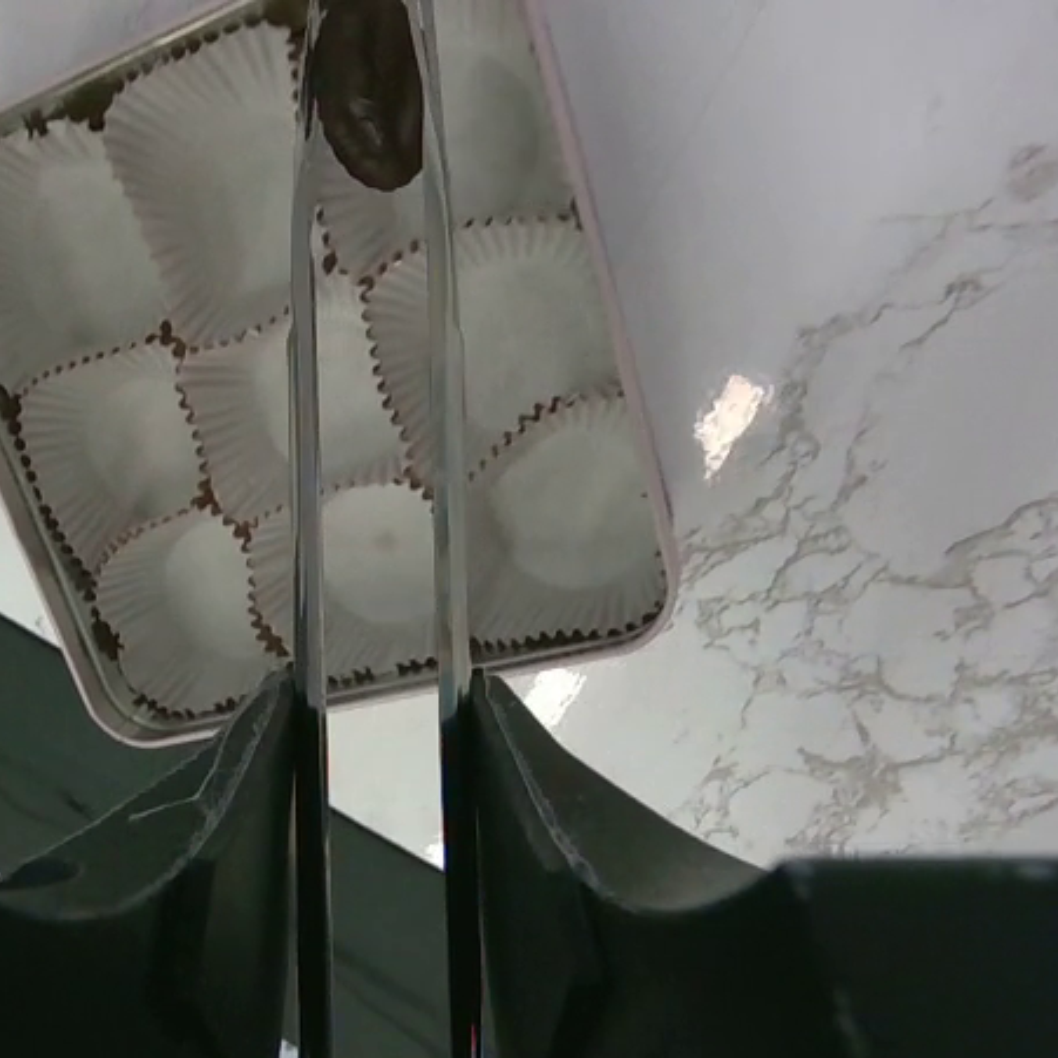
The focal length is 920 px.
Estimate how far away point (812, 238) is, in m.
0.247
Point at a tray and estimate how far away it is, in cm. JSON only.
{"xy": [648, 505], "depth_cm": 24.5}
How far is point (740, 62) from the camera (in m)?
0.237
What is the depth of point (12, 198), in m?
0.276
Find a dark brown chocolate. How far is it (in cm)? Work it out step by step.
Pixel: (367, 99)
Edges: (313, 96), (421, 96)
Apparent size = 421 - 313 = 108 px
Physical size ~ 1.9 cm
Distance from the camera = focal length * physical size / apparent size = 920 * 1.9 / 108 = 16.2 cm
